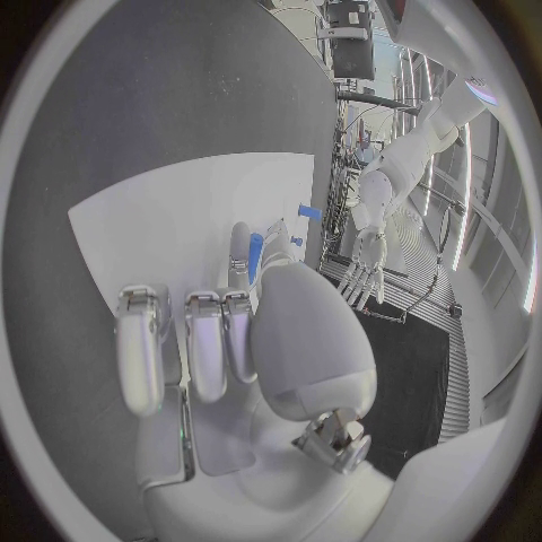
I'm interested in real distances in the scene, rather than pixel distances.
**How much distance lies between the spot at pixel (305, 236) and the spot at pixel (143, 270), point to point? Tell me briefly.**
They're about 14.6 in apart.

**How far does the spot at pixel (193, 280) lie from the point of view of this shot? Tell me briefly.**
About 4.9 in.

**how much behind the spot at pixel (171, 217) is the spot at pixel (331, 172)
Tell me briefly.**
That's about 18.8 in.

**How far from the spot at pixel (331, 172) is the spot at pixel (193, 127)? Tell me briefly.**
Best guess: 25.3 in.

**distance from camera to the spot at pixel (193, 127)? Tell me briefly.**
The camera is 3.4 in from the spot at pixel (193, 127).

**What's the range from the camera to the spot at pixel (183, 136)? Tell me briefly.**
The spot at pixel (183, 136) sits about 3.3 in away.

